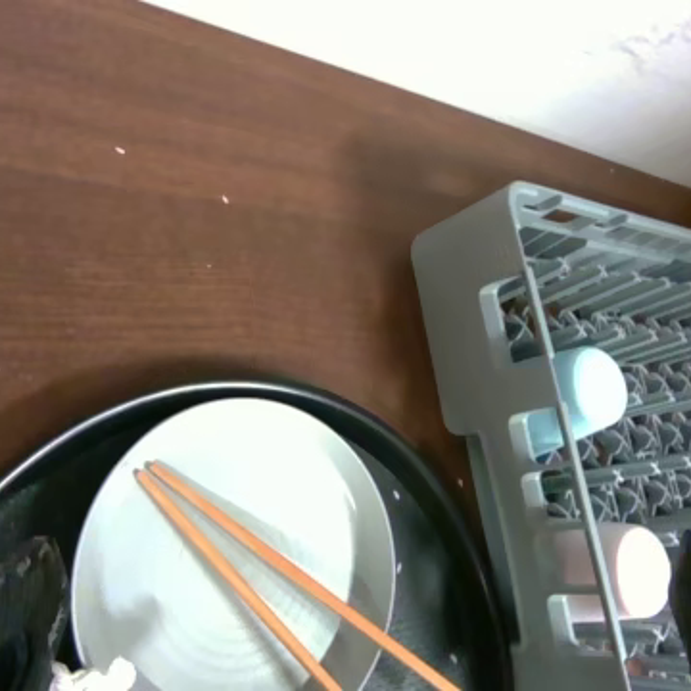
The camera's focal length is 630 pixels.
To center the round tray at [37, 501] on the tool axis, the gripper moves 16.2 cm left and 12.7 cm down.
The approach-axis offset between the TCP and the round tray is 16.5 cm.
